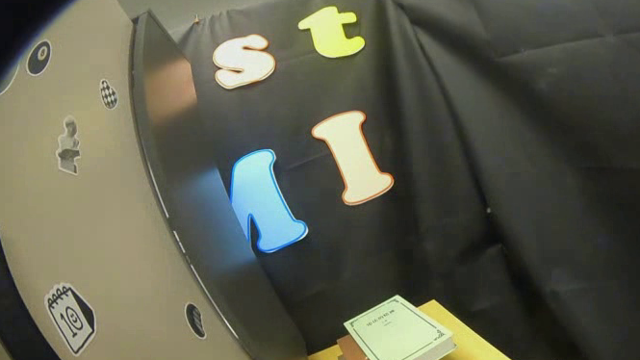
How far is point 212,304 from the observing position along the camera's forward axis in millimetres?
343

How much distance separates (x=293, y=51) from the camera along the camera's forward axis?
36.14 inches

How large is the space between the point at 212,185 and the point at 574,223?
0.78 m

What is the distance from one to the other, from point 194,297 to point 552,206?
2.405ft

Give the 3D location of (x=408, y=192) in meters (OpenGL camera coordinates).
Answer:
(0.260, -0.038, -0.879)

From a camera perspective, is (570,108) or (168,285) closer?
(168,285)

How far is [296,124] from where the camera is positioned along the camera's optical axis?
87.1 cm

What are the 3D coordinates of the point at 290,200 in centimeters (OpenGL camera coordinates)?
(-8.1, -6.0, -82.7)

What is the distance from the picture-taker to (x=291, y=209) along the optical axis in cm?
82.3

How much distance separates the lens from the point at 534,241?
1.990 feet

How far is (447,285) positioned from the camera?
0.81 metres

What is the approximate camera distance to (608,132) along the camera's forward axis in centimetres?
41.3

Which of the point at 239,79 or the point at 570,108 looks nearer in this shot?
the point at 570,108

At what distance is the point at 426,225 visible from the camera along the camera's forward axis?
845 mm

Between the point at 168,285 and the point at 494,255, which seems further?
the point at 494,255

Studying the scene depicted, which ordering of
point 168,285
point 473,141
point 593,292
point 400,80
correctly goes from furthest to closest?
1. point 400,80
2. point 473,141
3. point 593,292
4. point 168,285

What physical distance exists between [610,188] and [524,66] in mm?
383

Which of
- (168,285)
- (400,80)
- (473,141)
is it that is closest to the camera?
(168,285)

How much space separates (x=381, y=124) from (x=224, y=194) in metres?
0.51

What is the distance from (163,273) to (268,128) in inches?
25.07

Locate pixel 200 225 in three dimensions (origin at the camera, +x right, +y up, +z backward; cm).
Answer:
(-17.8, -6.4, -42.3)

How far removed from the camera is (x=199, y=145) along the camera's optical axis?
1.877ft

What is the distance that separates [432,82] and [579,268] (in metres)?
0.73
